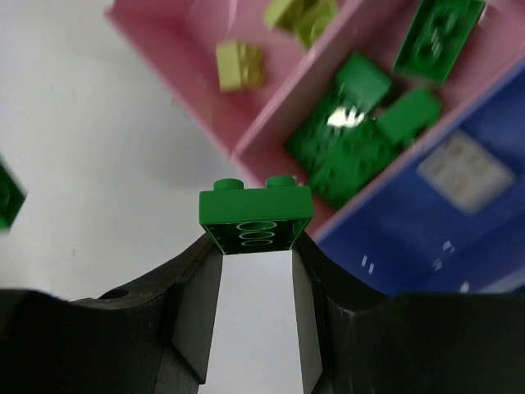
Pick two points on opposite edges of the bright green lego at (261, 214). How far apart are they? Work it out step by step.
Real span: about 3.1 cm
Opposite edges: (199, 218), (312, 212)
Span in pixels = sqrt((312 - 199)^2 + (218 - 212)^2) = 113 px
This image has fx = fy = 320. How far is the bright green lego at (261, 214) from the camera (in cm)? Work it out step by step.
Depth = focal length * real span / span in pixels = 320 * 3.1 / 113 = 8.8 cm
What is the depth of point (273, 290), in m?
0.306
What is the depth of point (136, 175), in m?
0.364
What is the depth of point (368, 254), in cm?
22.9
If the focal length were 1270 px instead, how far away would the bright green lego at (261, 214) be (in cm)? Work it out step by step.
Depth = focal length * real span / span in pixels = 1270 * 3.1 / 113 = 34.8 cm
